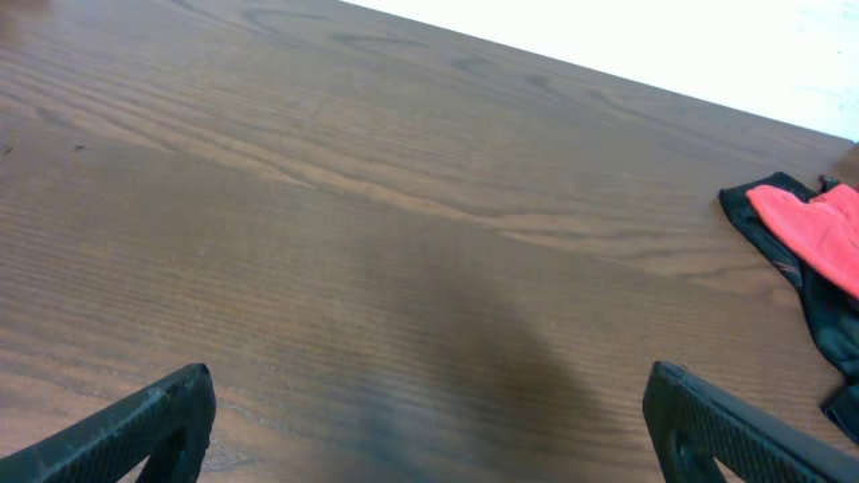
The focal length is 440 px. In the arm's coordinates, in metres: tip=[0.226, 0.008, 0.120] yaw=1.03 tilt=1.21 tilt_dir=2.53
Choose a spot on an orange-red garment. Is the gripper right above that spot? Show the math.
Orange-red garment: pixel (815, 226)
Going straight down, the gripper lands: below the image
Gap right in the image ≈ 0.367 m
Gap up in the image ≈ 0.236 m
Image right, in the arm's axes = (cos(yaw), sin(yaw)) = (cos(1.03), sin(1.03)) = (0.515, 0.857)
Image up, in the arm's axes = (-sin(yaw), cos(yaw)) = (-0.857, 0.515)
Move = gap right * image right + gap up * image up = 0.367 * (0.515, 0.857) + 0.236 * (-0.857, 0.515) = (-0.013, 0.436) m
New position = tip + move = (0.226, 0.008) + (-0.013, 0.436) = (0.213, 0.444) m
Distance to move = sqrt((-0.013)^2 + 0.436^2) = 0.436 m
Lined up (within 0.02 m)? 0.436 >= 0.02, so no
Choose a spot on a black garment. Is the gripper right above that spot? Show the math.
Black garment: pixel (830, 307)
Going straight down, the gripper lands: below the image
Gap right in the image ≈ 0.339 m
Gap up in the image ≈ 0.158 m
Image right, in the arm's axes = (cos(yaw), sin(yaw)) = (cos(1.03), sin(1.03)) = (0.515, 0.857)
Image up, in the arm's axes = (-sin(yaw), cos(yaw)) = (-0.857, 0.515)
Move = gap right * image right + gap up * image up = 0.339 * (0.515, 0.857) + 0.158 * (-0.857, 0.515) = (0.039, 0.372) m
New position = tip + move = (0.226, 0.008) + (0.039, 0.372) = (0.265, 0.380) m
Distance to move = sqrt(0.039^2 + 0.372^2) = 0.374 m
Lined up (within 0.02 m)? 0.374 >= 0.02, so no
